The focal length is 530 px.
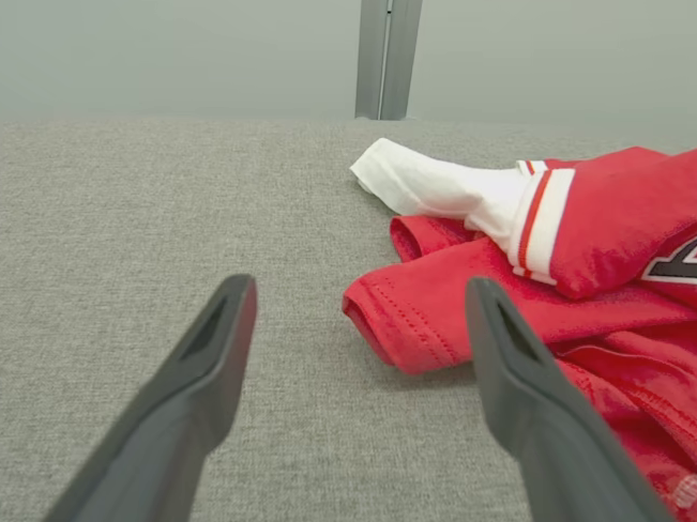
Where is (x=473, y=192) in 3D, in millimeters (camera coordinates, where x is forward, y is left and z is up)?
(228, -55, 30)

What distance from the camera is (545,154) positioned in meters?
0.36

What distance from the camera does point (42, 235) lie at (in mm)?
257

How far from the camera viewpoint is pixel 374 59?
674 mm

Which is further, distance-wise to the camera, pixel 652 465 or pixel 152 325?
pixel 152 325

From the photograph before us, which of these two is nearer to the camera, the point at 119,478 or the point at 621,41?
the point at 119,478

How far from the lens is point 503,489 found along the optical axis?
0.17 metres

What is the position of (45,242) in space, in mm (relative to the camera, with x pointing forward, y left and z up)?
(253, 149, 9)

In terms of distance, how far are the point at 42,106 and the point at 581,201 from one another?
710 millimetres

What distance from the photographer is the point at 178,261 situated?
0.24 meters

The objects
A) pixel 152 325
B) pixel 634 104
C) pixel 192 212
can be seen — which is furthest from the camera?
pixel 634 104

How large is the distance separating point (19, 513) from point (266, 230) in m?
0.16

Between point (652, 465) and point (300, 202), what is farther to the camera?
point (300, 202)

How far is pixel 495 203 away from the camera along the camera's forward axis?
219 mm

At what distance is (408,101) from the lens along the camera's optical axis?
0.71 metres

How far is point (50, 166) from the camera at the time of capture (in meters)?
0.32

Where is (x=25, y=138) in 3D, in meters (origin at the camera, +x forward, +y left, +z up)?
(0.355, 0.224, 0.085)

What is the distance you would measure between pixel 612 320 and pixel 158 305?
0.18 meters

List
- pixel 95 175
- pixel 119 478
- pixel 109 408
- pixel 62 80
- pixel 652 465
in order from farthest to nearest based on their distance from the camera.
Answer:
pixel 62 80 → pixel 95 175 → pixel 109 408 → pixel 652 465 → pixel 119 478

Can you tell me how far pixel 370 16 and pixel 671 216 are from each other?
539 millimetres

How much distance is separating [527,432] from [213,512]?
11.8cm

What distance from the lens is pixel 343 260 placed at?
251mm

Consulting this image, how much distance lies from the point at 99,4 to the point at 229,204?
1.589ft
